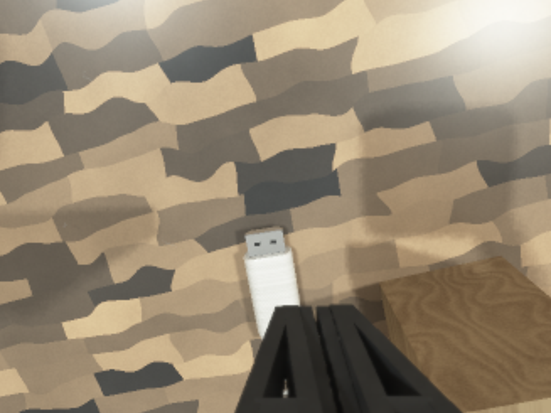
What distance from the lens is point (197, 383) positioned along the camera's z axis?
20.3 centimetres

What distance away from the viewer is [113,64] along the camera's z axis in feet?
0.525

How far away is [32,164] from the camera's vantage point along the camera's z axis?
6.68 inches

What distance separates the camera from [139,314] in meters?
0.191

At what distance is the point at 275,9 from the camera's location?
15.7cm

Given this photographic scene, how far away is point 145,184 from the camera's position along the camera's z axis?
0.174 m
